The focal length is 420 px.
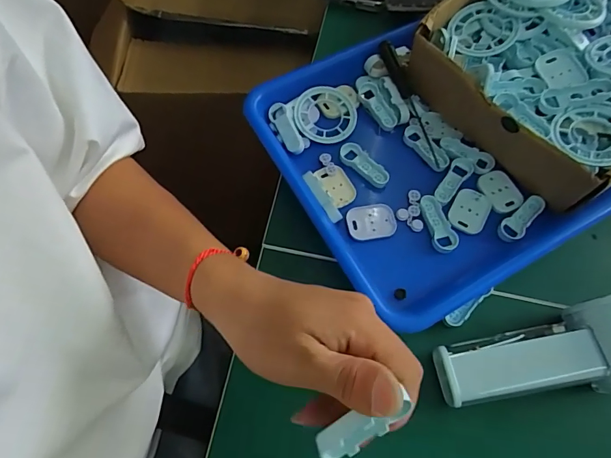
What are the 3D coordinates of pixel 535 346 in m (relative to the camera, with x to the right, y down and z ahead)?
(0.153, 0.078, 0.278)

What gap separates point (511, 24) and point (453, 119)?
86 mm

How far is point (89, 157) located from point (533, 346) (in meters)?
0.324

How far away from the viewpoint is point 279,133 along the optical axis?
37.6 centimetres

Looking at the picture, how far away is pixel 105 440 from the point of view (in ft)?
0.878

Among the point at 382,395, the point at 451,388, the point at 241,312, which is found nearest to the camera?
the point at 382,395

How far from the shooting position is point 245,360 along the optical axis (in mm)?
217

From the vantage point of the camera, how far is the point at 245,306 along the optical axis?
0.720ft

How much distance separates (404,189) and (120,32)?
602 mm

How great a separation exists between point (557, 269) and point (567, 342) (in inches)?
4.53

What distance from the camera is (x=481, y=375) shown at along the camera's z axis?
0.903 feet

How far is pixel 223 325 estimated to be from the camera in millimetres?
232

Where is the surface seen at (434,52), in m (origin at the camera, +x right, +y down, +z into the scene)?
(0.105, -0.143, 0.338)

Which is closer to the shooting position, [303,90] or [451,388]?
[451,388]

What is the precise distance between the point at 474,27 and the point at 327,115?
14.6cm

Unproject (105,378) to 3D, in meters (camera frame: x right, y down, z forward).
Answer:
(-0.129, 0.096, 0.268)

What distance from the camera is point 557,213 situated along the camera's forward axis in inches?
13.48

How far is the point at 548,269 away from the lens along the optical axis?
37.4 centimetres

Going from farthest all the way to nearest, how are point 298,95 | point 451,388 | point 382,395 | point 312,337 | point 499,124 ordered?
1. point 298,95
2. point 499,124
3. point 451,388
4. point 312,337
5. point 382,395

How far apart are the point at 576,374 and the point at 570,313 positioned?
4.0 cm

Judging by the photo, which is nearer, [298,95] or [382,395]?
[382,395]

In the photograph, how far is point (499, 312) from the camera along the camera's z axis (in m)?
0.322
